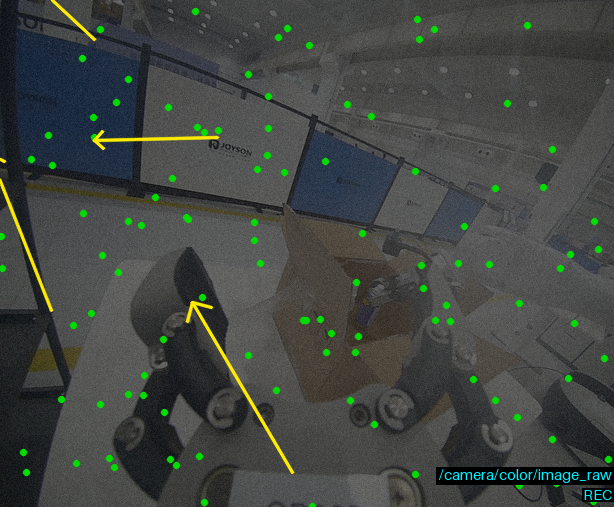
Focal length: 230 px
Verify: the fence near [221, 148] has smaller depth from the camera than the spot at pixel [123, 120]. No.
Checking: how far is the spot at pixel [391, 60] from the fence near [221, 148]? The straight-line distance between the spot at pixel [391, 60] and the fence near [221, 148] is 6.58 m.
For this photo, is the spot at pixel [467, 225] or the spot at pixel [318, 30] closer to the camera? Of the spot at pixel [467, 225] and the spot at pixel [318, 30], nearest the camera position is the spot at pixel [467, 225].
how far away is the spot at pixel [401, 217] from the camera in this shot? The distance between the camera and the spot at pixel [401, 217] comes out to 3.72 m.
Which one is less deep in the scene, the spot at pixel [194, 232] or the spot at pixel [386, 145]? Comparing the spot at pixel [194, 232] and the spot at pixel [386, 145], the smaller distance from the camera belongs to the spot at pixel [194, 232].
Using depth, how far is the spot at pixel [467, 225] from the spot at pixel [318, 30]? Going straight from the spot at pixel [467, 225] to the spot at pixel [318, 30] covers 6.74 m.
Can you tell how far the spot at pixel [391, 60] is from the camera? The spot at pixel [391, 60] has a depth from the camera of 6.06 m.
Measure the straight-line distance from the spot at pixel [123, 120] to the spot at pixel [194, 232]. Straight-line distance, the spot at pixel [123, 120] to the spot at pixel [194, 232]: 1.03 m.
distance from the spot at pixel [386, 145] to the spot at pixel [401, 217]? The actual distance between the spot at pixel [386, 145] and the spot at pixel [401, 217] is close to 4.18 m.
